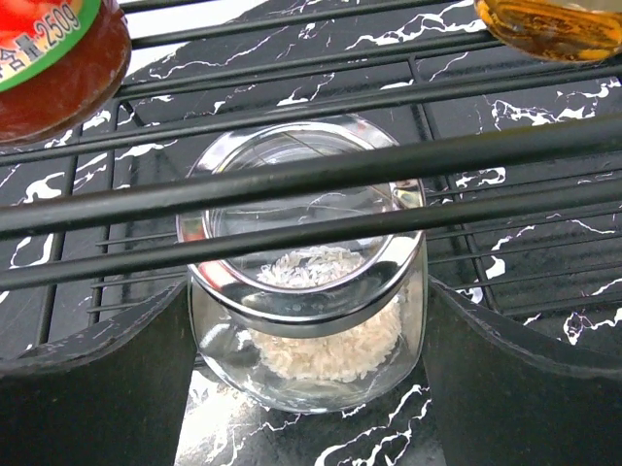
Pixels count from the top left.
measured depth of the spot at pixel (x=104, y=243):
0.237 m
Euclidean distance the spot at pixel (x=104, y=243) to the spot at pixel (x=363, y=334):
0.191 m
distance the spot at pixel (x=309, y=347) to the spot at pixel (x=178, y=168):
0.189 m
